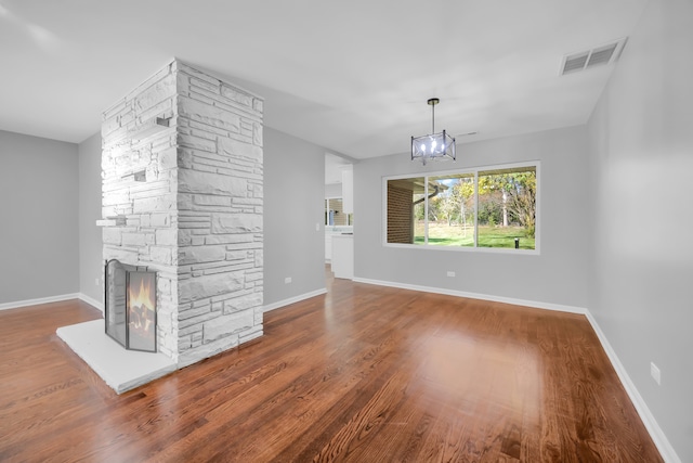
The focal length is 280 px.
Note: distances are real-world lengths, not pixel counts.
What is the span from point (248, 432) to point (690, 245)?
8.26ft

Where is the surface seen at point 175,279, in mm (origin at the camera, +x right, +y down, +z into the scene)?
(-1450, 405, 2410)

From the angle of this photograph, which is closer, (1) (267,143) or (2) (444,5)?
(2) (444,5)

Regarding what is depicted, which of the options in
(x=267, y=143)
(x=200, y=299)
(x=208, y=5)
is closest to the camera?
(x=208, y=5)

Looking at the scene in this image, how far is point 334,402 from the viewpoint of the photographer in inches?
77.5

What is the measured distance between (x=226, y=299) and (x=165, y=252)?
71 cm

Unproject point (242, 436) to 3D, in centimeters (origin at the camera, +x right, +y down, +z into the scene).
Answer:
(-61, 119, 165)

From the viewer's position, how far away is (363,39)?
2193 millimetres

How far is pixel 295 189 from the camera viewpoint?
14.6 ft

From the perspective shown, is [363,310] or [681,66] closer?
[681,66]

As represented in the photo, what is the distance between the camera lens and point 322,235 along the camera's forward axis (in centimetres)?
502

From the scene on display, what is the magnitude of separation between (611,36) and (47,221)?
286 inches

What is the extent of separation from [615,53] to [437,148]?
152 cm

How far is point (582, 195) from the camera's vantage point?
3.94 m

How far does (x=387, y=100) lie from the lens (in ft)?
10.6

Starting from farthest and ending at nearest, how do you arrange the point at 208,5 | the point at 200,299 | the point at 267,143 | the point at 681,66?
the point at 267,143 → the point at 200,299 → the point at 208,5 → the point at 681,66

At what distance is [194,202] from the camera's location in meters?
2.52

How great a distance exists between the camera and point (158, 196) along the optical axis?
2.58 meters

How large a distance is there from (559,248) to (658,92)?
294 cm

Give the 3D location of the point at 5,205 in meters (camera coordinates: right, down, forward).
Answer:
(-4.97, -0.38, 4.14)

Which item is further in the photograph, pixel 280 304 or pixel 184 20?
pixel 280 304

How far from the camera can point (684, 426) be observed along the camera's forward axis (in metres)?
1.36

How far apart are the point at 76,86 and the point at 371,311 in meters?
4.19
